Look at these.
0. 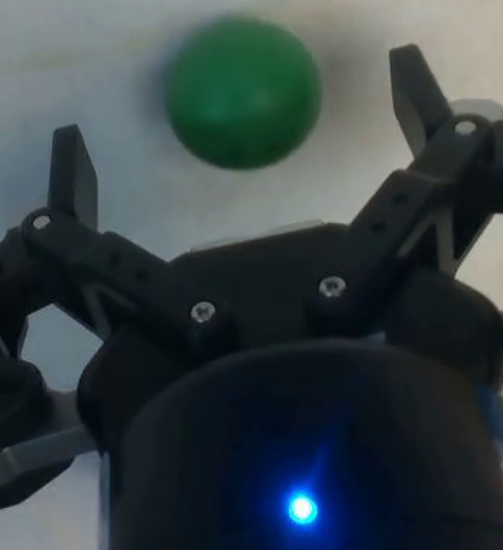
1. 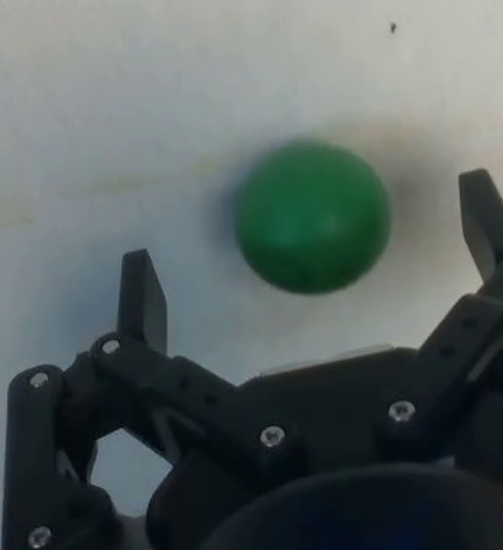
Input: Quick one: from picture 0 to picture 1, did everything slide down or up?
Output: down
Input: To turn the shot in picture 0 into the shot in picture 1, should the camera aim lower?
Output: no
